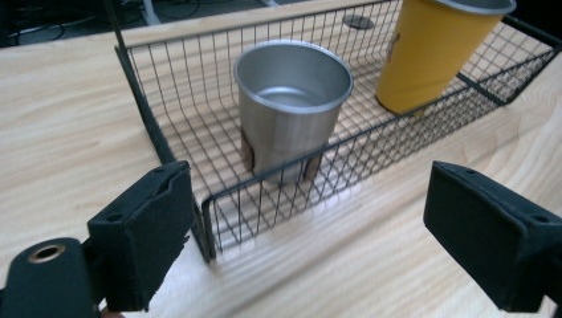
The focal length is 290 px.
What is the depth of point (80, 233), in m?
0.193
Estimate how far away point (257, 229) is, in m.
0.207
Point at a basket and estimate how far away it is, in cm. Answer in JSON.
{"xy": [225, 190], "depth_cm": 13.2}
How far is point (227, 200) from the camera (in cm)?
22.0
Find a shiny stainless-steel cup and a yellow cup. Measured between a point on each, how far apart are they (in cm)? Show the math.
Shiny stainless-steel cup: pixel (293, 77), depth ≈ 23.4 cm
Yellow cup: pixel (443, 27), depth ≈ 22.1 cm
Difference across the image ≈ 12.1 cm
Depth difference = 23.4 - 22.1 = 1.3 cm
Total distance = √(difference across the image² + depth difference²) = √(12.1² + 1.3²) = 12.2 cm
